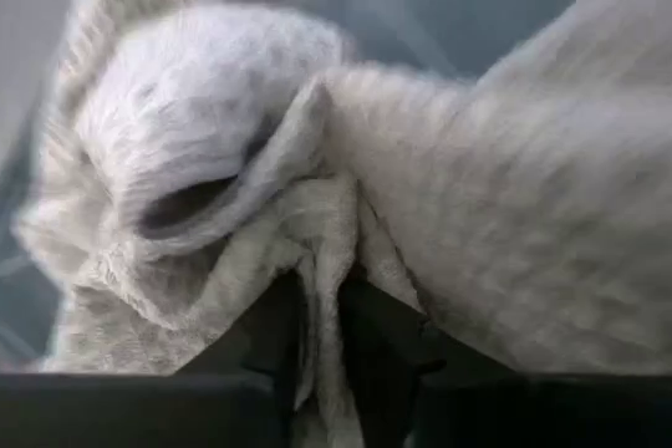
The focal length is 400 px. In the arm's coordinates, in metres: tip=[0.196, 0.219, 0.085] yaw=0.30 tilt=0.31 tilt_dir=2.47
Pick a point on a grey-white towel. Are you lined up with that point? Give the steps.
Grey-white towel: pixel (321, 312)
Spot straight below the gripper: (318, 298)
Gap right in the picture ~ 0.003 m
Gap up in the picture ~ 0.003 m
Picture right, in the arm's axes = (cos(yaw), sin(yaw)) = (cos(0.30), sin(0.30)) = (0.955, 0.296)
Picture up, in the arm's axes = (-sin(yaw), cos(yaw)) = (-0.296, 0.955)
Move = gap right * picture right + gap up * picture up = 0.003 * (0.955, 0.296) + 0.003 * (-0.296, 0.955) = (0.002, 0.004) m
New position = tip + move = (0.196, 0.219) + (0.002, 0.004) = (0.198, 0.223) m
Distance to move = sqrt(0.002**2 + 0.004**2) = 0.004 m
Lined up (within 0.02 m)? 0.004 < 0.02, so yes
